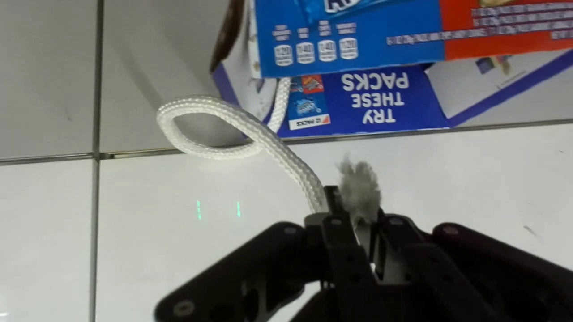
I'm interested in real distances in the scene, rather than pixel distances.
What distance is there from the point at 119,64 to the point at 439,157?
389mm

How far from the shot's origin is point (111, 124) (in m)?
0.370

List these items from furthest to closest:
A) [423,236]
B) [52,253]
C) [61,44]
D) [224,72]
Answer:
[61,44] > [52,253] > [224,72] > [423,236]

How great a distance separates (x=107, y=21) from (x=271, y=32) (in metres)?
0.289

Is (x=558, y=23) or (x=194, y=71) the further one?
(x=194, y=71)

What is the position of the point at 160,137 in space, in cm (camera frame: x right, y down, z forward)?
(-14.4, -2.9, 37.1)

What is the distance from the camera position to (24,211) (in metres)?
0.348

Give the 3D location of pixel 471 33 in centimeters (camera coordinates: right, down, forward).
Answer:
(12.0, -8.5, 21.6)

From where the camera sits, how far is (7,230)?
1.127ft

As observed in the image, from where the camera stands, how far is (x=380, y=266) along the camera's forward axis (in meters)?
0.134

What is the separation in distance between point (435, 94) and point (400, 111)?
0.043m

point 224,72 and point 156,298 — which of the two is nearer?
point 224,72

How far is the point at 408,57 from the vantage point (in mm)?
212

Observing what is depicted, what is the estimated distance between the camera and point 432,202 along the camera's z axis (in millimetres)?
373

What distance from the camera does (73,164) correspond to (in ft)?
1.180

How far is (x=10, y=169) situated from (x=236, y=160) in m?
0.242

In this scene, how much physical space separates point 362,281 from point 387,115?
0.313 metres

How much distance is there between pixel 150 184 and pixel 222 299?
307mm

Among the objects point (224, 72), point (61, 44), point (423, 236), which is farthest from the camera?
point (61, 44)

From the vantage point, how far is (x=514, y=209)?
1.229 ft

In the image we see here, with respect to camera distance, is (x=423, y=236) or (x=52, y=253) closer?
(x=423, y=236)

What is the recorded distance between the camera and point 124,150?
367mm

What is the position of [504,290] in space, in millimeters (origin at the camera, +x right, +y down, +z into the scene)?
(69, 40, 104)
